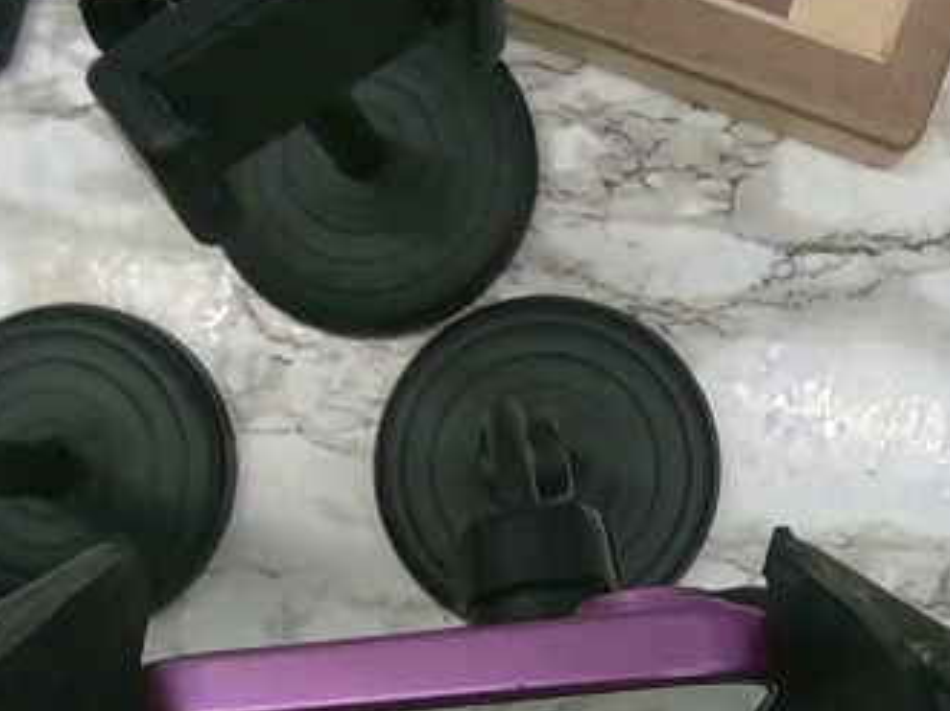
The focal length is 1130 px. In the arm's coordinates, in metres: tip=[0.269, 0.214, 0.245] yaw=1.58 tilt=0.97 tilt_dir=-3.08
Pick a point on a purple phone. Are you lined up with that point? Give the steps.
Purple phone: at (338, 703)
Where the gripper would land if lowered straight down: (472, 566)
Offset right in the picture ≈ -0.007 m
Offset up in the picture ≈ -0.012 m
Picture right, in the arm's axes = (cos(yaw), sin(yaw)) = (cos(1.58), sin(1.58)) = (-0.009, 1.000)
Picture up, in the arm's axes = (-sin(yaw), cos(yaw)) = (-1.000, -0.009)
Move = offset right · picture right + offset up · picture up = -0.007 · (-0.009, 1.000) + (-0.012) · (-1.000, -0.009) = (0.012, -0.007) m
New position = tip + move = (0.269, 0.214) + (0.012, -0.007) = (0.281, 0.207) m
Distance to move = √(0.012² + (-0.007)²) = 0.014 m
Lined up (within 0.02 m)? 0.014 < 0.02, so yes
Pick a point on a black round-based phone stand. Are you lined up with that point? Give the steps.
Black round-based phone stand: at (582, 367)
Where the gripper would land if lowered straight down: (472, 566)
Offset right in the picture ≈ 0.017 m
Offset up in the picture ≈ 0.058 m
Picture right, in the arm's axes = (cos(yaw), sin(yaw)) = (cos(1.58), sin(1.58)) = (-0.009, 1.000)
Picture up, in the arm's axes = (-sin(yaw), cos(yaw)) = (-1.000, -0.009)
Move = offset right · picture right + offset up · picture up = 0.017 · (-0.009, 1.000) + 0.058 · (-1.000, -0.009) = (-0.058, 0.016) m
New position = tip + move = (0.269, 0.214) + (-0.058, 0.016) = (0.211, 0.230) m
Distance to move = √((-0.058)² + 0.016²) = 0.060 m
Lined up (within 0.02 m)? 0.060 ≥ 0.02, so no
